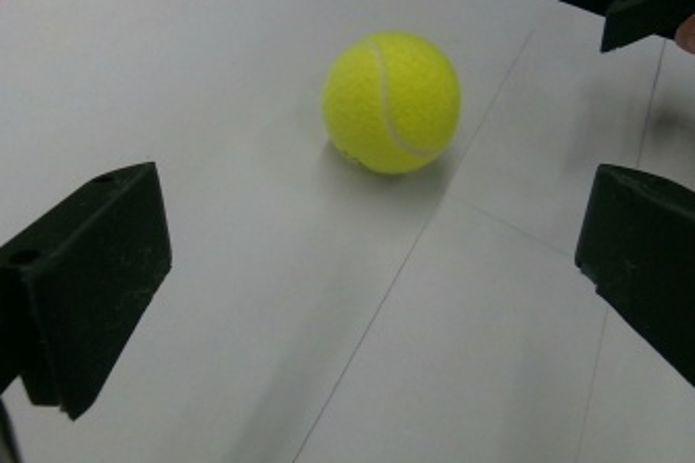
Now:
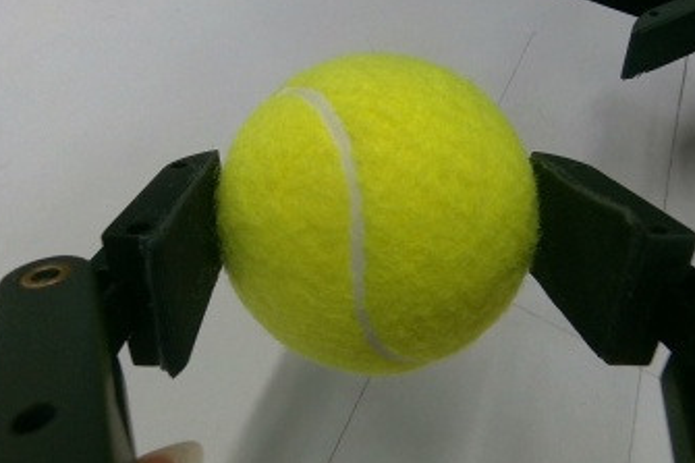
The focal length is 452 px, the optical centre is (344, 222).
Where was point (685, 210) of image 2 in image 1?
[655, 168]
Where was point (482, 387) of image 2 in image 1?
[490, 282]
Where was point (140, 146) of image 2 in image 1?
[215, 102]
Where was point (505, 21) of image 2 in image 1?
[507, 22]
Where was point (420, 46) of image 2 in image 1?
[437, 38]
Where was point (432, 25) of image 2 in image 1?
[446, 23]
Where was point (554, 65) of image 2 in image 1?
[549, 57]
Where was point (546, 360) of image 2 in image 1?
[541, 266]
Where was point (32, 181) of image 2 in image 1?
[133, 123]
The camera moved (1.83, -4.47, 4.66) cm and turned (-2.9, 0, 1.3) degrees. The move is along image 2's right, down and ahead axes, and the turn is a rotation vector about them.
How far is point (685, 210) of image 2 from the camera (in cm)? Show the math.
Match in image 1: (655, 168)
Lens distortion: small
Corrected for the turn = (655, 168) rotated by (2.9, 0, -1.3) degrees = (656, 138)
Parallax in y = 138 − 210 = -72 px
Pixels from centre = 138 − 222 = -84 px
Depth = (focal length × move down − pixels from centre × move ahead) / parallax = (452 × (-4.47) − (-84) × 4.66) / (-72) = (-2020.44 − (-391.44)) / (-72) = -1629 / (-72) = 22.6 cm
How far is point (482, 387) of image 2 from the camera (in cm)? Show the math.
Match in image 1: (490, 282)
Lens distortion: small
Corrected for the turn = (490, 282) rotated by (2.9, 0, -1.3) degrees = (490, 256)
Parallax in y = 256 − 387 = -131 px
Pixels from centre = 256 − 222 = 34 px
Depth = (focal length × move down − pixels from centre × move ahead) / parallax = (452 × (-4.47) − 34 × 4.66) / (-131) = (-2020.44 − 158.44) / (-131) = -2178.88 / (-131) = 16.6 cm
